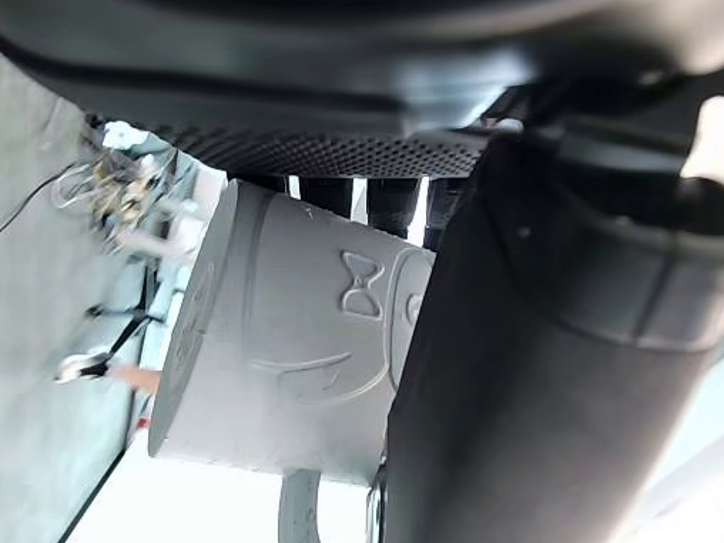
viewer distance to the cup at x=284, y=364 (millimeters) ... 88
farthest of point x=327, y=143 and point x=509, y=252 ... point x=327, y=143
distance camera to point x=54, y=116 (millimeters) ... 1258
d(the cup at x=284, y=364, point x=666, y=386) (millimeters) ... 65
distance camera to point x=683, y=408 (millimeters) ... 48
